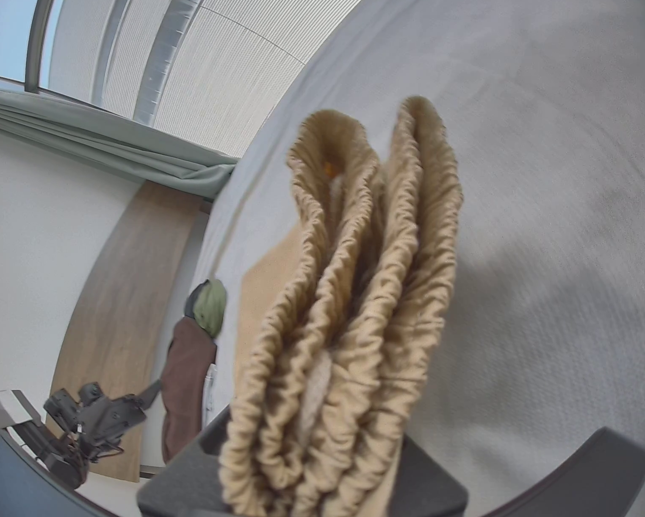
distance camera the spot at pixel (167,114)
(in centimeters) No need to be exact. -> ~86 cm
how far the spot at pixel (263,282) from the spot at pixel (478,289)
(in centimeters) No need to be exact. -> ~19 cm
Depth to the spot at pixel (183,82), please. (in centimeters) No need to be exact. -> ~77 cm
